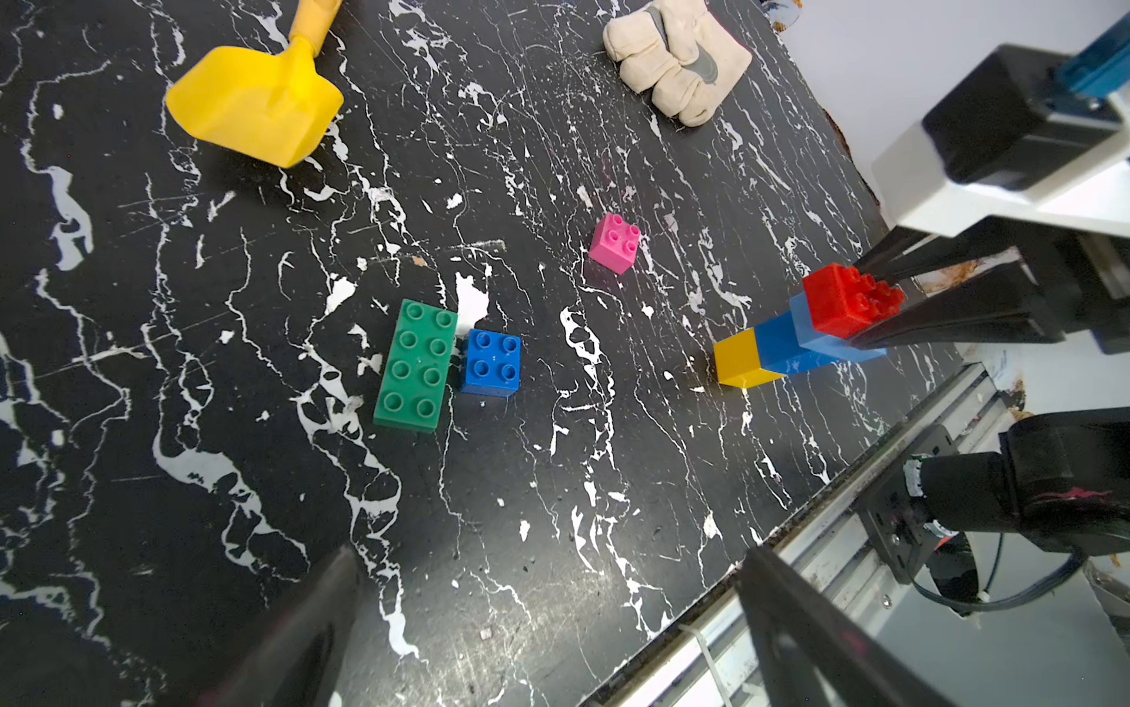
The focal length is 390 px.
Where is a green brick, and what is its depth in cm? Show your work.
Pixel: (414, 381)
Edges: (402, 428), (433, 307)
Size in pixels = √((433 - 402)² + (428 - 307)²) = 125 px
Real size ≈ 6.4 cm
Depth = focal length · real size / size in pixels = 390 · 6.4 / 125 = 20.0 cm
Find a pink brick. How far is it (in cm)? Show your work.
Pixel: (614, 248)
Edges: (595, 231), (636, 255)
Size in pixels = √((636 - 595)² + (255 - 231)²) = 48 px
Real size ≈ 3.5 cm
Depth = focal length · real size / size in pixels = 390 · 3.5 / 48 = 28.4 cm
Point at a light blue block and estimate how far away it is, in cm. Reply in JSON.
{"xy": [814, 340], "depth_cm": 22.1}
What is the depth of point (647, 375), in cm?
29.7
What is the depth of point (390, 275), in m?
0.239
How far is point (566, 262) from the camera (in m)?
0.298
